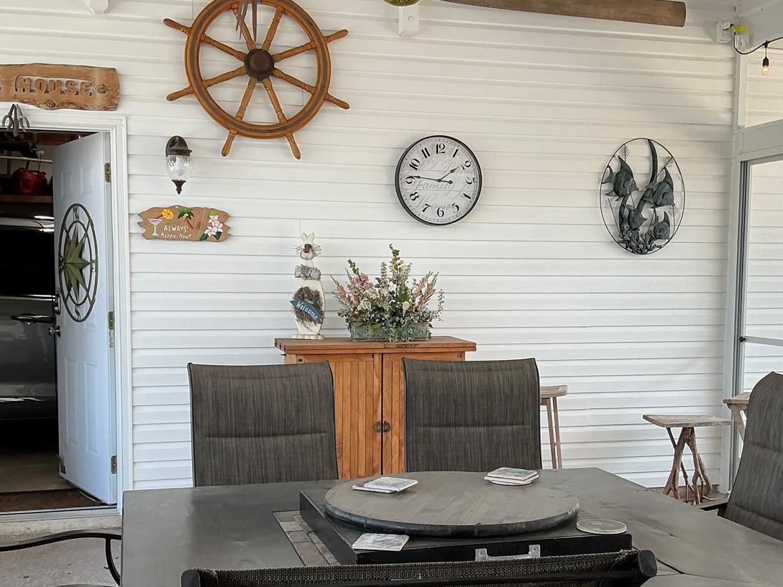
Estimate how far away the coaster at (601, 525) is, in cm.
214.2
